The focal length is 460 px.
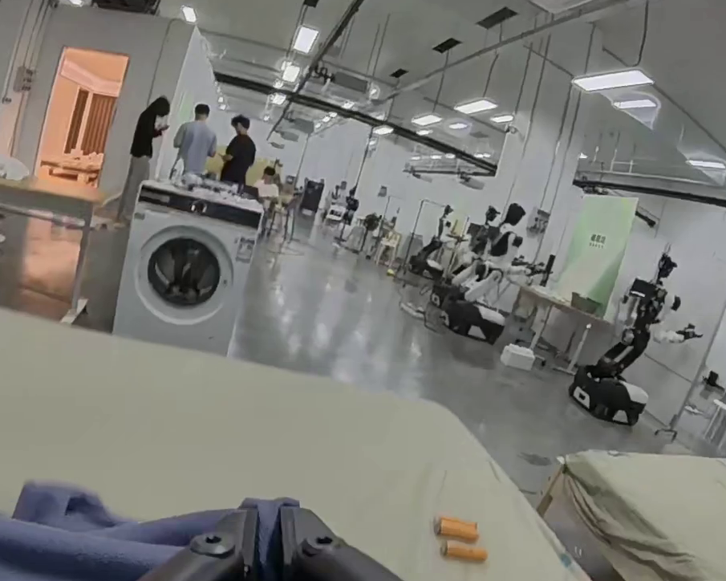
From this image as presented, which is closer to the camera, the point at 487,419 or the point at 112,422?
the point at 112,422

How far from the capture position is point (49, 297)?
90.55 inches

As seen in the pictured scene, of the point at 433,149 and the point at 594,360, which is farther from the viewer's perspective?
the point at 433,149

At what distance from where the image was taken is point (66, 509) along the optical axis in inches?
15.09

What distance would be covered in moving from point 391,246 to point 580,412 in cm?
483.3

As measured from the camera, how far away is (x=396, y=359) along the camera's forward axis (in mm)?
3466

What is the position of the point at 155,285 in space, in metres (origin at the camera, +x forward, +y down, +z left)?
(2.023, -0.033, 0.988)

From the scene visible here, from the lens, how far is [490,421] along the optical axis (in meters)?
2.797

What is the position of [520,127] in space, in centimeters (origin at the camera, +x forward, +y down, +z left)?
(698.7, -264.3, -262.8)

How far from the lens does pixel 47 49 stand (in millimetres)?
5209

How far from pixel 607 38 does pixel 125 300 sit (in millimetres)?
8386

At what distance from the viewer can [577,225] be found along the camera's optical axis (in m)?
5.586

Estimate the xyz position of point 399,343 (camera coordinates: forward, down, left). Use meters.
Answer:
(3.928, 0.456, -0.324)

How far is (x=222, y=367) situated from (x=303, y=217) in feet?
23.532

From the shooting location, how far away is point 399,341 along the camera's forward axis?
156.33 inches

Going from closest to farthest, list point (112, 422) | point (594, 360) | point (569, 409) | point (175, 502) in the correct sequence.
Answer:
point (175, 502), point (112, 422), point (569, 409), point (594, 360)

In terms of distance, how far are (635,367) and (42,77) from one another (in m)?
8.836

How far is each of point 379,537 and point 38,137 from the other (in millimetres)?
7483

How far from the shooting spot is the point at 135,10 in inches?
217.38

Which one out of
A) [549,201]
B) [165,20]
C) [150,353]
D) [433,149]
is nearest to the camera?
[150,353]

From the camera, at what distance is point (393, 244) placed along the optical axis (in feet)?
26.026

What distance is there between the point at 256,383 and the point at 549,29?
655.6 cm

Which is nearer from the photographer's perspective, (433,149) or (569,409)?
(569,409)
